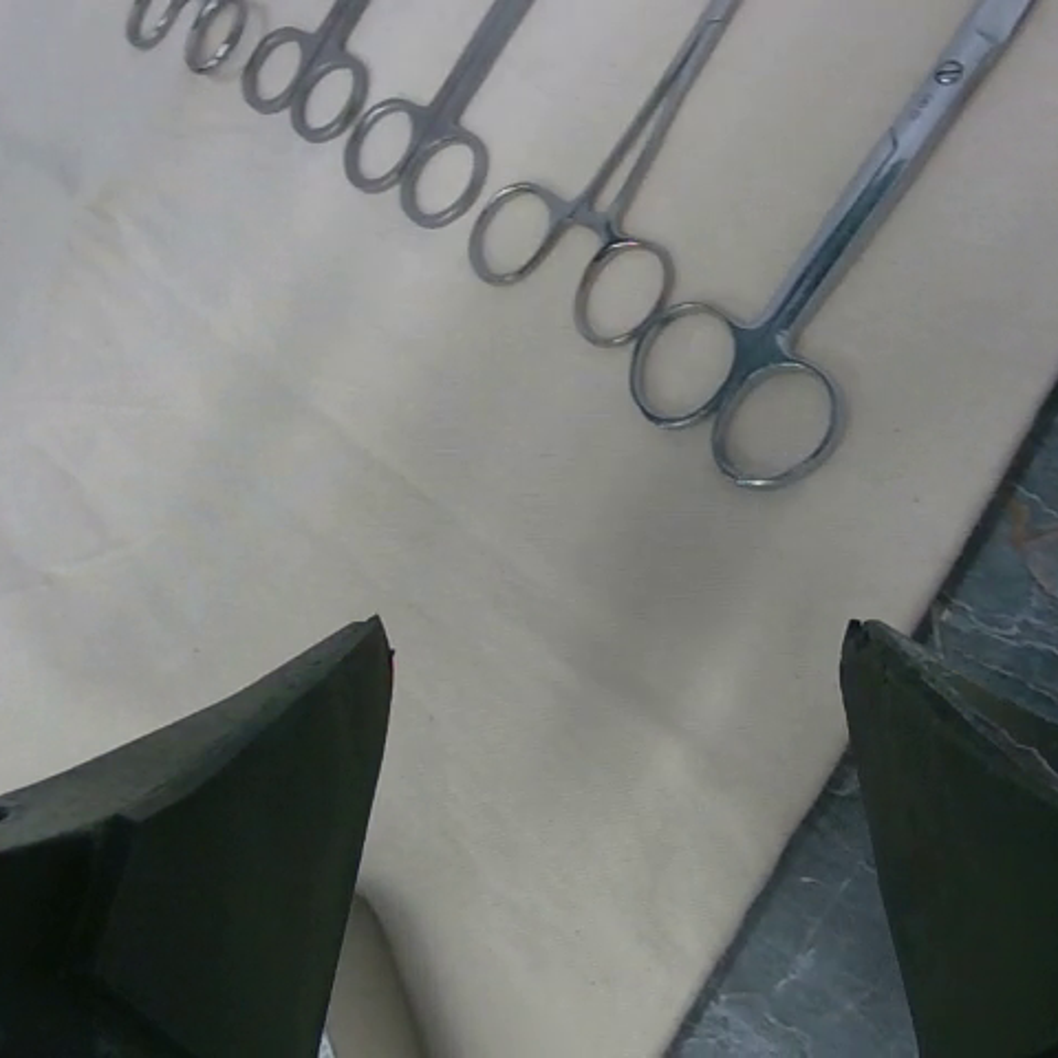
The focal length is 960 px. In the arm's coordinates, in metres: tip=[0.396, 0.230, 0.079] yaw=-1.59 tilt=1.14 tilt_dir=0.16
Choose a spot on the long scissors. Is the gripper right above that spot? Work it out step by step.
Long scissors: pixel (327, 56)
Going straight down, the gripper lands at: (726, 668)
Error right in the picture: about -0.121 m
Error up in the picture: about 0.189 m
Picture right, in the arm's axes = (cos(yaw), sin(yaw)) = (cos(-1.59), sin(-1.59)) = (-0.019, -1.000)
Picture up, in the arm's axes = (-sin(yaw), cos(yaw)) = (1.000, -0.019)
Move = error right * picture right + error up * picture up = -0.121 * (-0.019, -1.000) + 0.189 * (1.000, -0.019) = (0.191, 0.117) m
Target = tip + move = (0.396, 0.230) + (0.191, 0.117) = (0.587, 0.347) m
Length of the move = sqrt(0.191^2 + 0.117^2) = 0.224 m
Lined up (within 0.02 m)? 0.224 >= 0.02, so no
